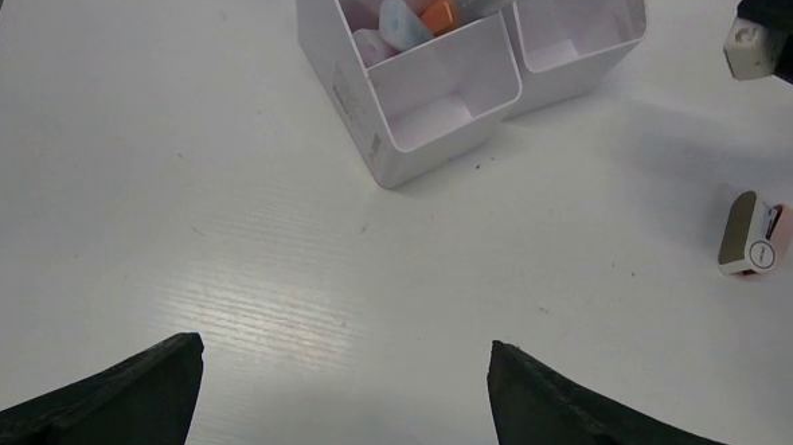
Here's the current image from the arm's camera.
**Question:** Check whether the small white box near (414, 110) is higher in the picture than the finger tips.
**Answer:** Yes.

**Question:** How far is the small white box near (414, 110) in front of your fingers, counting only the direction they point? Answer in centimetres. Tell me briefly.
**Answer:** About 26.7cm, forward only.

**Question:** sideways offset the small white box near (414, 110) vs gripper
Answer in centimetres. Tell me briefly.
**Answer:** 4.2cm to the right or so.

